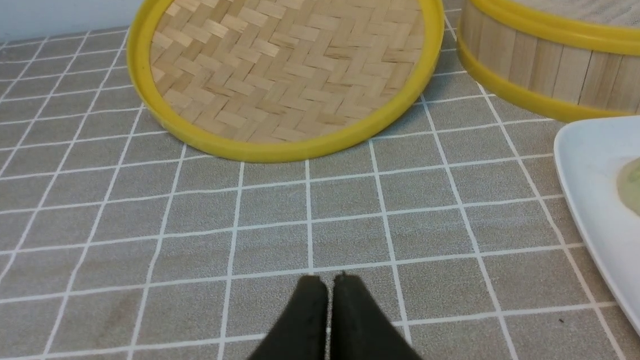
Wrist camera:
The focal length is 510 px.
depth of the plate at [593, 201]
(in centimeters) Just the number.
30

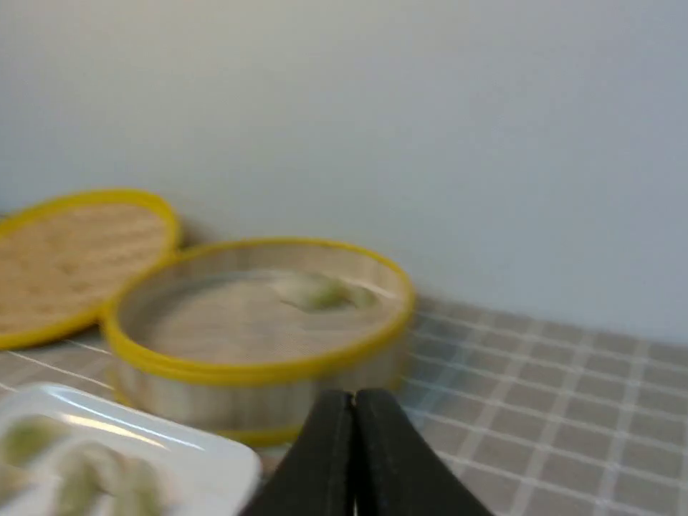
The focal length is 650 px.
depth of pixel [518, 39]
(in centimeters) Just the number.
47

